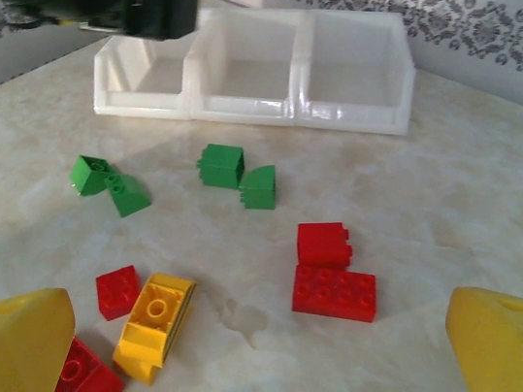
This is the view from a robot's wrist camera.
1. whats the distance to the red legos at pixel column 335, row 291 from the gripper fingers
21.8 centimetres
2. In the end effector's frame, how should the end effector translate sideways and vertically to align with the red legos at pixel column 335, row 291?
right 5.8 centimetres, down 14.4 centimetres
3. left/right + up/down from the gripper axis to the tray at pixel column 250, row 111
left 0.9 centimetres, down 6.2 centimetres
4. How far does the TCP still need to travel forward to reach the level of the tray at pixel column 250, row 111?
34.5 centimetres
